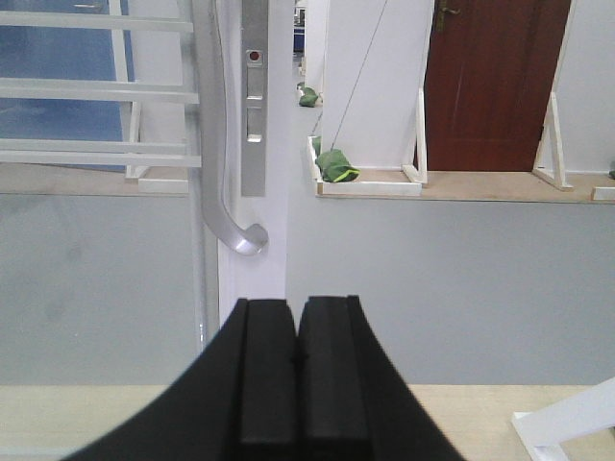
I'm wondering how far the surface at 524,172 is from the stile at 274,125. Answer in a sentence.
The direct distance between the stile at 274,125 and the surface at 524,172 works out to 314.3 centimeters.
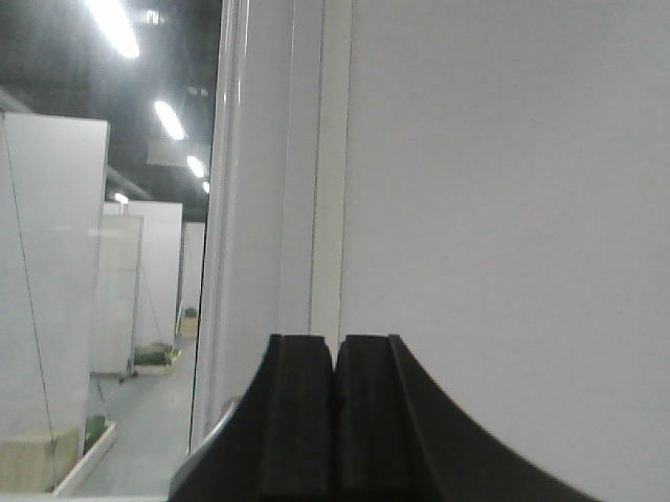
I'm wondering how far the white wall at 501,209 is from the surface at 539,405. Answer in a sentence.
The direct distance between the surface at 539,405 and the white wall at 501,209 works out to 20.8 centimeters.
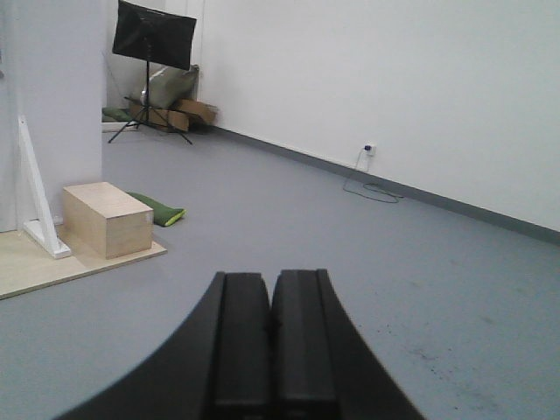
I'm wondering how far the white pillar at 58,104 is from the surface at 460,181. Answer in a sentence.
The direct distance between the surface at 460,181 and the white pillar at 58,104 works out to 277.9 centimeters.
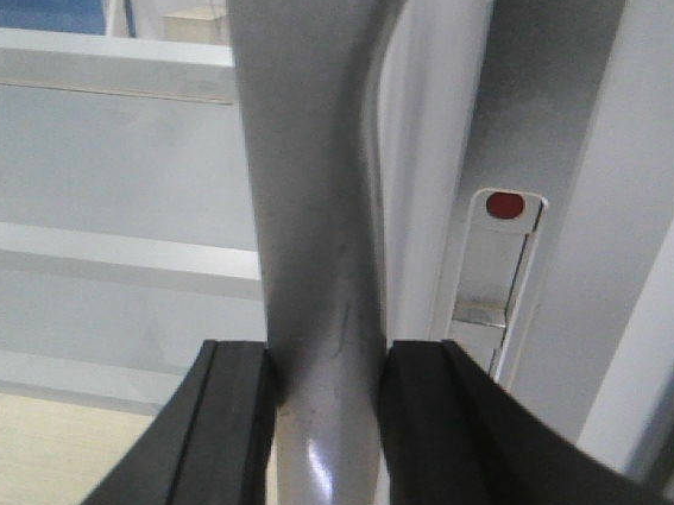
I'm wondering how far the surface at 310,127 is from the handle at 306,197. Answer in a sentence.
The direct distance between the handle at 306,197 and the surface at 310,127 works out to 1.1 centimeters.
